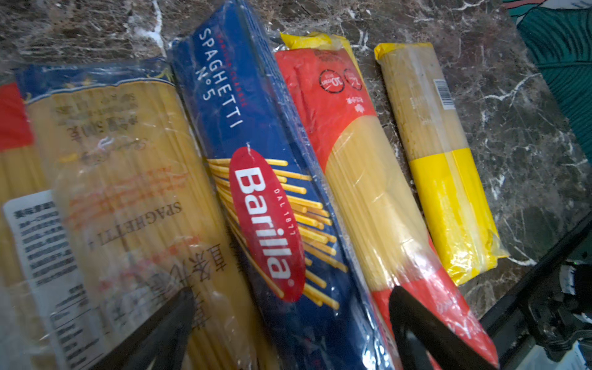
### How far forward along the tool axis does the yellow-wrapped pack at 457,212 sit relative to the gripper's fingertips? (Unit: centimeters) Roughly is fine. Tell me briefly.
Approx. 12cm.

### What lateral offset separates the yellow-wrapped pack at 457,212 from the gripper's fingertips? (Unit: centimeters) Roughly is fine. Reply in plain English.
18cm to the right to line up with the yellow-wrapped pack at 457,212.

